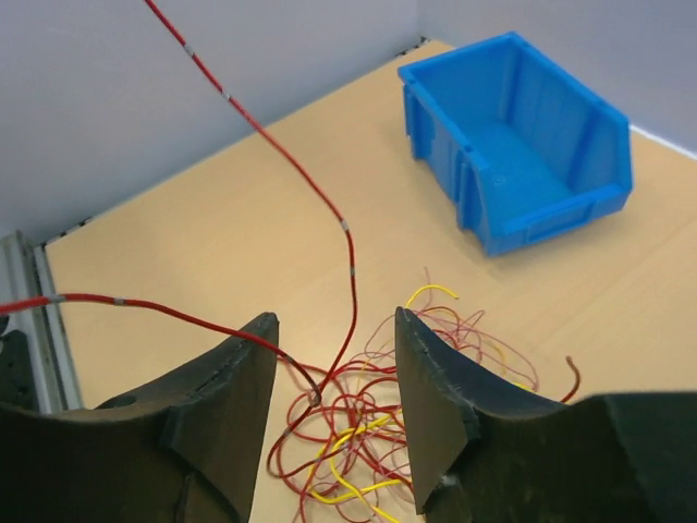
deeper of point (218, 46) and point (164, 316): point (218, 46)
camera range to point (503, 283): 43.5 cm
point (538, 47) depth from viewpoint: 60.0 cm
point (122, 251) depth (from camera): 55.1 cm
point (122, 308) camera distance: 49.4 cm
